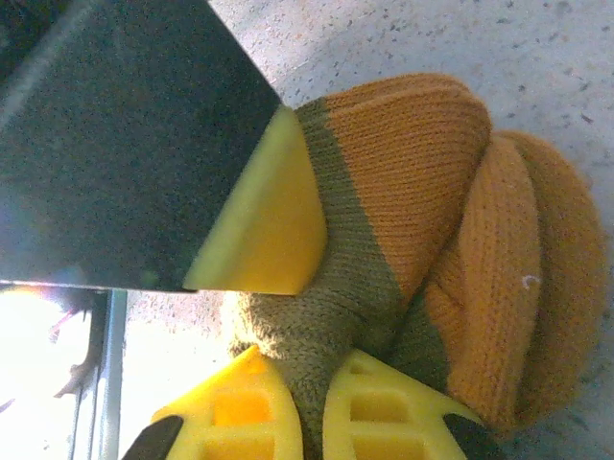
Judge whether the point at (490, 337) lies more than 10 cm away from the camera.
a. Yes
b. No
Answer:
b
Given the point at (505, 380) and the point at (556, 139), return the one farther from the camera.
a. the point at (556, 139)
b. the point at (505, 380)
Answer:
a
Can you tell how far the point at (269, 286) is from the camera?
a. 7 cm
b. 5 cm
Answer:
a
Looking at this photo, what's the depth of the point at (515, 427)?
a. 4 cm
b. 28 cm
c. 8 cm
d. 15 cm
Answer:
c
Has the point at (276, 411) got more than 11 cm of space between it and the camera?
a. Yes
b. No
Answer:
b
